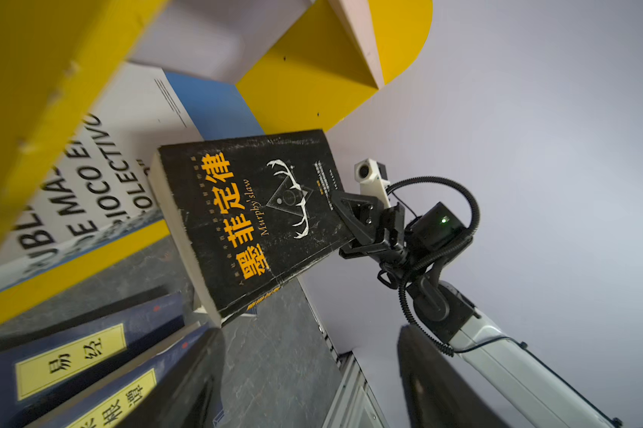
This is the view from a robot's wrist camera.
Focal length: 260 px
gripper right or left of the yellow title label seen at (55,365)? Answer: Right
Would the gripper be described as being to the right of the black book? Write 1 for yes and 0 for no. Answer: 1
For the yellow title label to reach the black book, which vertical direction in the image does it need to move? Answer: Up
